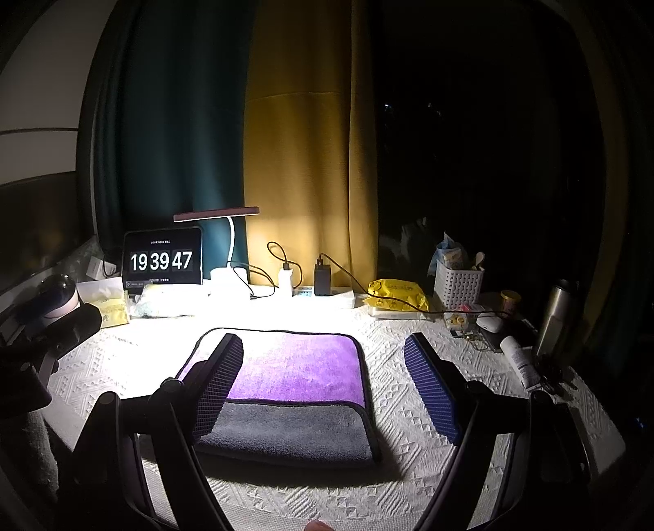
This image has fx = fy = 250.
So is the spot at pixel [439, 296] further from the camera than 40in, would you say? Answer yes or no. no
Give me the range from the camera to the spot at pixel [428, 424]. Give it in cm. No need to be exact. It's roughly 27cm from the lens.
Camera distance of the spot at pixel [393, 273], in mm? Its depth is about 642mm.
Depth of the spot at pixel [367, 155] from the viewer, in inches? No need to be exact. Roughly 20in.
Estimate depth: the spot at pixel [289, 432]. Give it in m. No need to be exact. About 0.25m from the camera.
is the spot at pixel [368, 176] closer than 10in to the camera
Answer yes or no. no
